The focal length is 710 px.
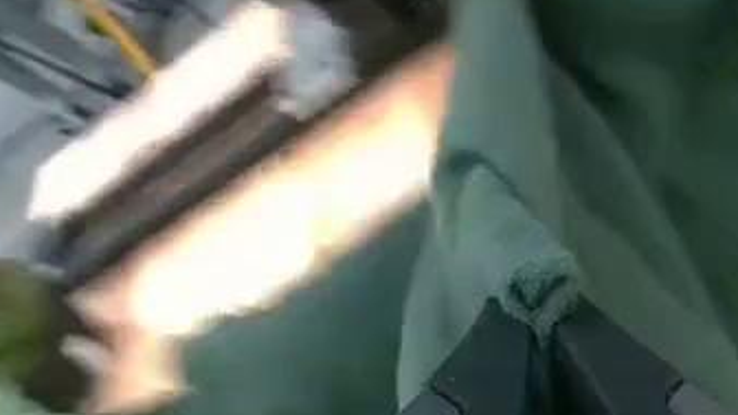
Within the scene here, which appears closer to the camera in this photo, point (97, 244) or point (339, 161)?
point (339, 161)

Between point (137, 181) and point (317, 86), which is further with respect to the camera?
point (137, 181)

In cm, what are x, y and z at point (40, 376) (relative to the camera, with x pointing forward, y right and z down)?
(46.4, -19.5, 10.2)

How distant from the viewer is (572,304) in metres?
0.094

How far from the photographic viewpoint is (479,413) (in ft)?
0.214

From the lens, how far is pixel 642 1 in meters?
0.277

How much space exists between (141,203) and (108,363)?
0.116 meters

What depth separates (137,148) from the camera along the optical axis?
61.4 centimetres

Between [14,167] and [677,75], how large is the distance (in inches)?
118.90

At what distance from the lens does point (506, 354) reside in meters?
0.078

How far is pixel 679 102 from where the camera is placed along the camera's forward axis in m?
0.276

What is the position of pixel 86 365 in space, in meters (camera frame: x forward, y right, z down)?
(0.492, -0.179, 0.102)

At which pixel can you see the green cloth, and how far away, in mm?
(537, 286), 92 mm

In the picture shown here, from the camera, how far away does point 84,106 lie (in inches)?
107.75

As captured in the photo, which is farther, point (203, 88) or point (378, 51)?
point (203, 88)

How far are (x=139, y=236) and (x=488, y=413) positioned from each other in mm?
508

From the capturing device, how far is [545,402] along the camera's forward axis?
8.6 centimetres

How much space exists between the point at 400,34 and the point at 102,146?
0.356 meters
